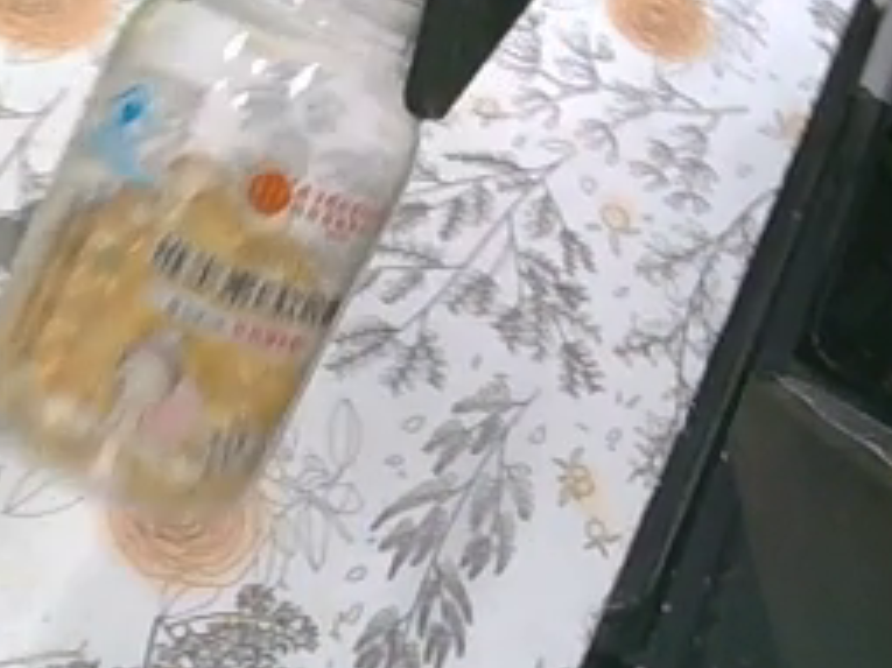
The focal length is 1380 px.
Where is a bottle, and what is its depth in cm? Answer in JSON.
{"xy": [243, 152], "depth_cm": 18.7}
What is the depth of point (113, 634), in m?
0.326
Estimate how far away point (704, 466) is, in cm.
39.8
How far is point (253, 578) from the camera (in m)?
0.343
